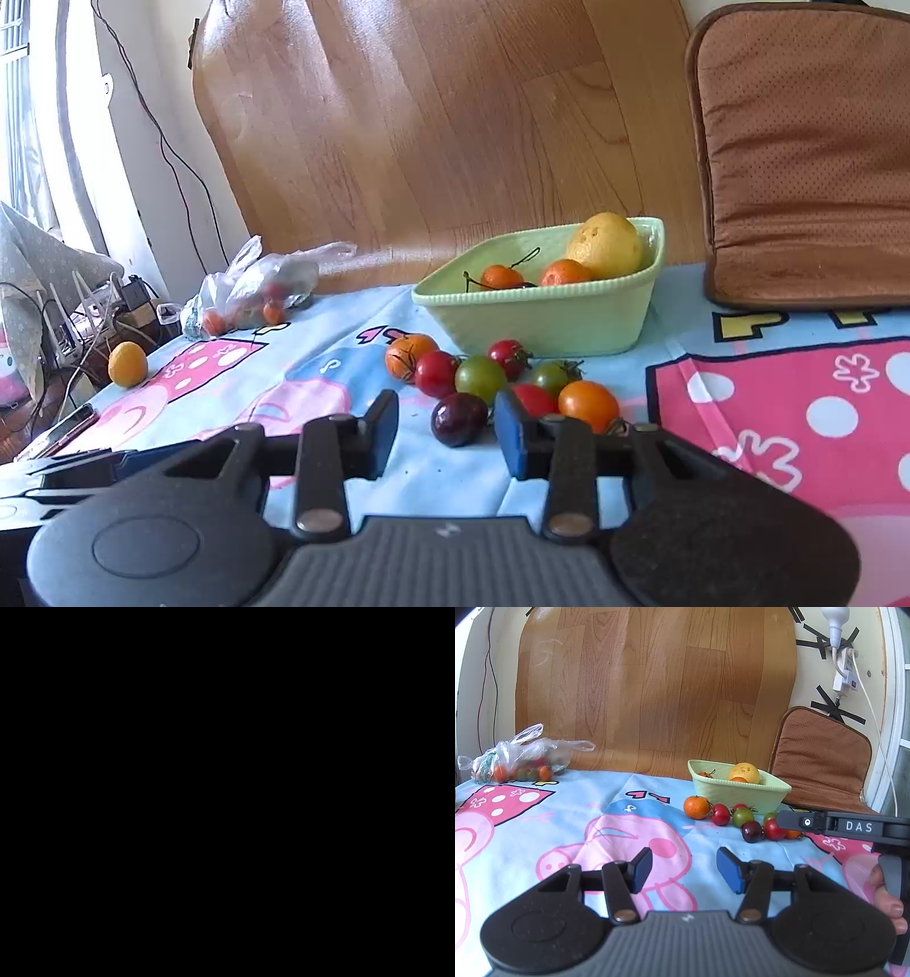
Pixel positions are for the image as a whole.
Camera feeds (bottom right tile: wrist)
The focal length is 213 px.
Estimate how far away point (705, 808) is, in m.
0.286
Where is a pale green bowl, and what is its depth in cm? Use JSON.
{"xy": [740, 792], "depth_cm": 30.9}
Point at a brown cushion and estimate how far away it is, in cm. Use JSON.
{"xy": [822, 766], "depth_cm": 50.0}
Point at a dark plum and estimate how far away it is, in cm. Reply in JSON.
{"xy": [751, 831], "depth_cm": 24.9}
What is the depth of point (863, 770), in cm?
50.8
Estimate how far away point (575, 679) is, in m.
0.413
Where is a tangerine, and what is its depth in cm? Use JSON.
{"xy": [697, 807], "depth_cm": 28.5}
